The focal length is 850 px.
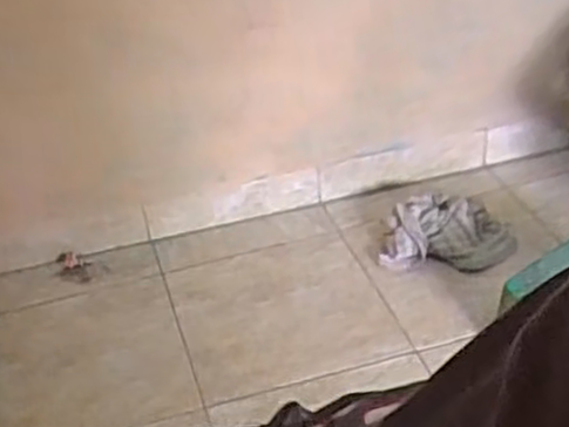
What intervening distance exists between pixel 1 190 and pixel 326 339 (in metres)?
0.743

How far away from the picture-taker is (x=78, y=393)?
5.007 ft

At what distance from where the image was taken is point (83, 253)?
6.129 feet

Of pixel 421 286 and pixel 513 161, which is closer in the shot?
pixel 421 286

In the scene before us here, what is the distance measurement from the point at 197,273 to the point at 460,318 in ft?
1.797

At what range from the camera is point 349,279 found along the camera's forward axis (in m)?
1.768

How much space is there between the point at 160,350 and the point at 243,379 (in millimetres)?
174

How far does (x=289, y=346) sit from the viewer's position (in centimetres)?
163.6

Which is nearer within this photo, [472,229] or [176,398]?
[176,398]

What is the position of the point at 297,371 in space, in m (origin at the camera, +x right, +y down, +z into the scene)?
(0.024, 0.297, 1.589)

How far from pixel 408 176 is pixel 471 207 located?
0.735 ft

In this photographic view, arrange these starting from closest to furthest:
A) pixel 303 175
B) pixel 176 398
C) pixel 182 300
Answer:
pixel 176 398 < pixel 182 300 < pixel 303 175

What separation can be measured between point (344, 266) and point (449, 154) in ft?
1.456

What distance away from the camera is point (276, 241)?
190.4 cm

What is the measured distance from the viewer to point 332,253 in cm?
181.7

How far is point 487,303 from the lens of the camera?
1.735 metres

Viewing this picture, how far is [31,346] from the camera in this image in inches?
62.93

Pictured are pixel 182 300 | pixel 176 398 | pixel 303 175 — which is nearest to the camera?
pixel 176 398

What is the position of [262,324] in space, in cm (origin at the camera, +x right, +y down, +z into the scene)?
(-4.4, 21.9, 166.4)

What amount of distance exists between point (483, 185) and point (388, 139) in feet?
0.815

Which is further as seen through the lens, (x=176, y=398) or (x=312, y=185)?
(x=312, y=185)

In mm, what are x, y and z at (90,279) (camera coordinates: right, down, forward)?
(-420, 144, 1806)

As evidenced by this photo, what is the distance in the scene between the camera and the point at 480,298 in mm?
1731
